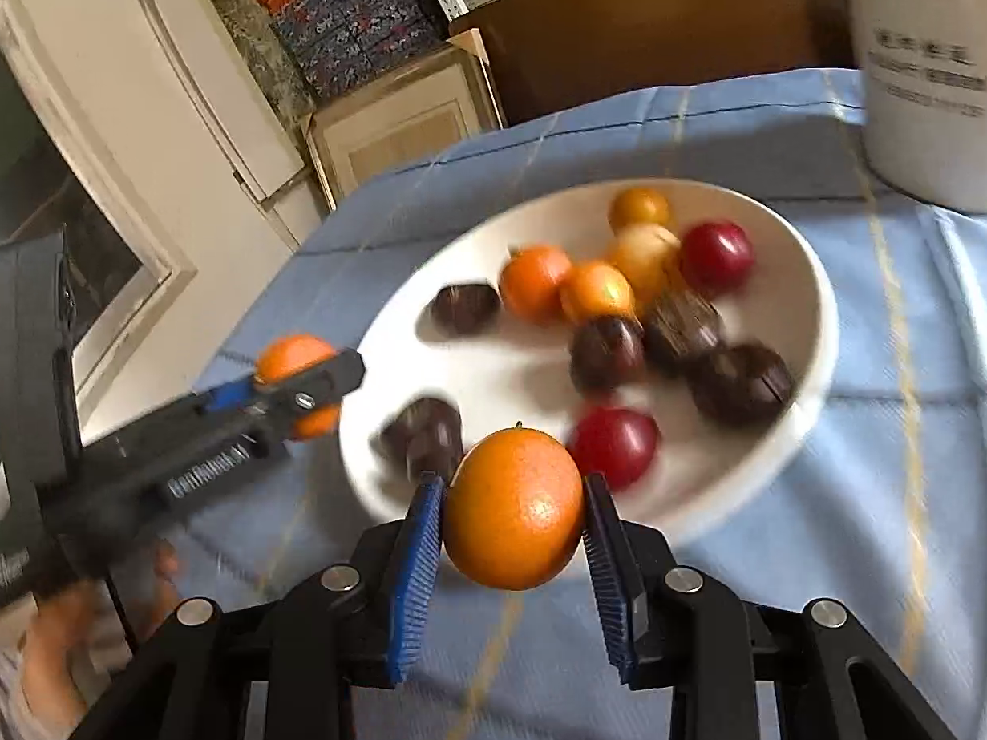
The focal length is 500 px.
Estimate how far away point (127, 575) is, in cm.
11.0
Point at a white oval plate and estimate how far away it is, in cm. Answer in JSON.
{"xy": [508, 374], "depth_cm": 26.8}
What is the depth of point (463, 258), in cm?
32.9
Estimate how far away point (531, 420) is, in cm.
24.0
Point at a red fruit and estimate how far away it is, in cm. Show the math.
Pixel: (615, 439)
Opposite edges: (577, 423), (651, 464)
Size in pixels = √((651 − 577)² + (464 − 423)²) = 85 px
Actual size ≈ 3.1 cm
Depth = focal length × actual size ÷ size in pixels = 500 × 3.1 ÷ 85 = 18.2 cm
